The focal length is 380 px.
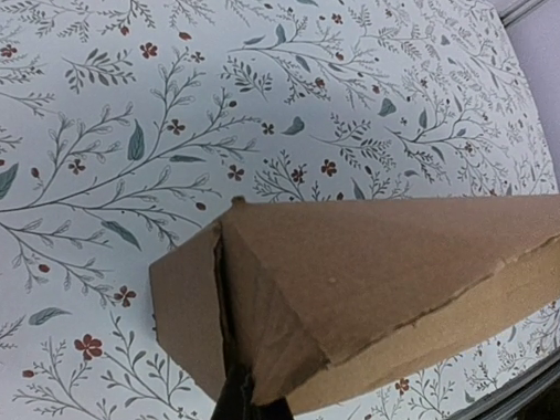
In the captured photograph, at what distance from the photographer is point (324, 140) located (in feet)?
1.17

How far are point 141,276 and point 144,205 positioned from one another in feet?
0.18

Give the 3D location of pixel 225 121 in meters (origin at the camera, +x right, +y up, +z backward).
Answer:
(-0.046, 0.077, -0.317)

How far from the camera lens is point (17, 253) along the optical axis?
0.22 metres

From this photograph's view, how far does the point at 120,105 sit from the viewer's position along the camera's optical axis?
27.8 centimetres

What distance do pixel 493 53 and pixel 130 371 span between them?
2.420 ft

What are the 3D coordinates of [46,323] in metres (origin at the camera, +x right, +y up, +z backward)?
(-0.161, -0.082, -0.221)

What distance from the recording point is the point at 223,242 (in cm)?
9.9

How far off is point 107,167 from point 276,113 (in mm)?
160

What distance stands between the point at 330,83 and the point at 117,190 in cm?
24.2

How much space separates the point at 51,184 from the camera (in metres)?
0.24

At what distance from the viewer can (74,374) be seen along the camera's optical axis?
0.22 m

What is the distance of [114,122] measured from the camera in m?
0.27

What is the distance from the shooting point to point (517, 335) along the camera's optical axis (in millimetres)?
438

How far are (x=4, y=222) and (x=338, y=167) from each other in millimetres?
292

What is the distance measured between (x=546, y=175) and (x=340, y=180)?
0.48 meters

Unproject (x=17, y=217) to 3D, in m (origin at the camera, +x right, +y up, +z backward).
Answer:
(-0.189, -0.008, -0.226)

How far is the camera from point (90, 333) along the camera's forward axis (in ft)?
0.77

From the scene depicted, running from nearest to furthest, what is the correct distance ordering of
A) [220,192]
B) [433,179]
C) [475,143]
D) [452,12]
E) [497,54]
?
[220,192] < [433,179] < [475,143] < [452,12] < [497,54]

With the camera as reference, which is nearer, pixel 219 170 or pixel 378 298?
pixel 378 298

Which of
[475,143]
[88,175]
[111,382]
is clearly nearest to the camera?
[111,382]

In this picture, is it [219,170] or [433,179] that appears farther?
[433,179]

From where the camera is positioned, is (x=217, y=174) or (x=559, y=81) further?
(x=559, y=81)
